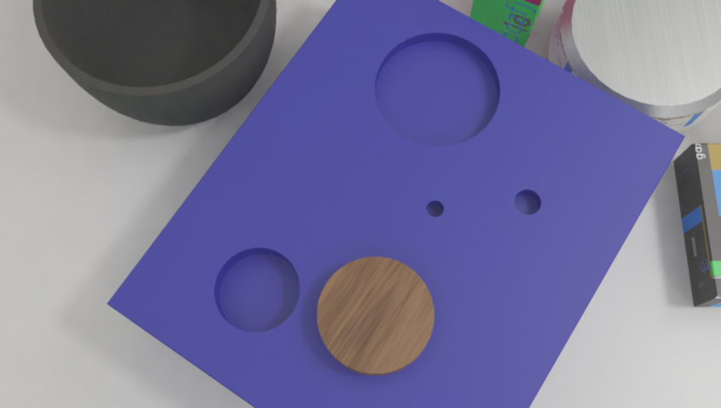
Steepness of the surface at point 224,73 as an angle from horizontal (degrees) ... 89 deg
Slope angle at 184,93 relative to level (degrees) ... 90 deg
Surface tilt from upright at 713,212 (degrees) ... 90 deg
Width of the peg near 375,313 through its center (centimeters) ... 4.4cm
